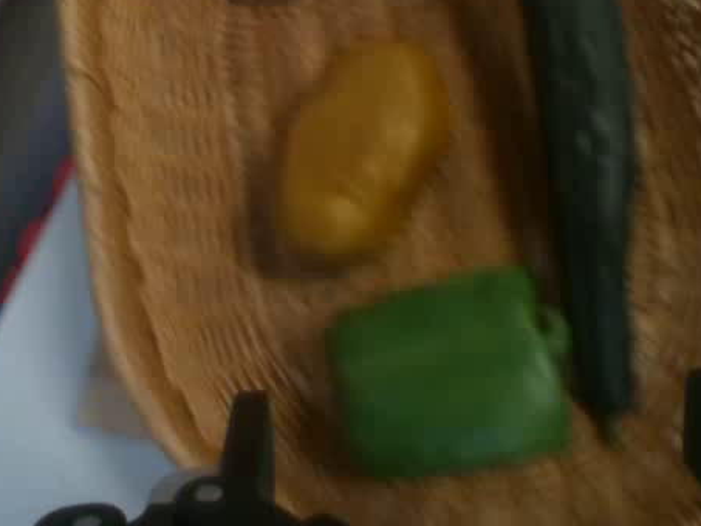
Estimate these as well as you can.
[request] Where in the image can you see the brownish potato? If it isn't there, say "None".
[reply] 361,153
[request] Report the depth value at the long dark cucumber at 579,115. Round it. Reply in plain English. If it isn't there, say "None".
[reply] The long dark cucumber at 579,115 has a depth from the camera of 33 centimetres.
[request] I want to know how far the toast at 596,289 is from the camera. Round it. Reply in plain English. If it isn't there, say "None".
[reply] None
